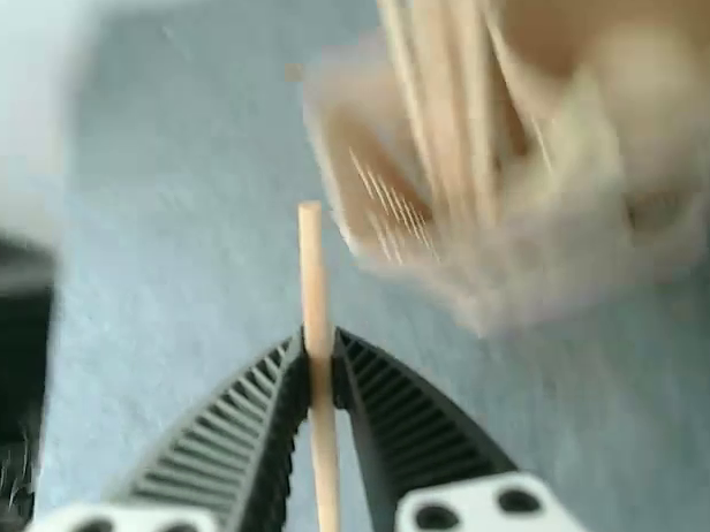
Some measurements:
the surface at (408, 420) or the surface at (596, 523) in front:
The surface at (408, 420).
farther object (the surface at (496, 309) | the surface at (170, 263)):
The surface at (170, 263).
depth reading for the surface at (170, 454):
0.09 metres.
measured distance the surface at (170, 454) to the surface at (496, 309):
0.24 metres.
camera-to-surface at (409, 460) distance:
0.09 metres.
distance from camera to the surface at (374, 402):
0.10 metres.
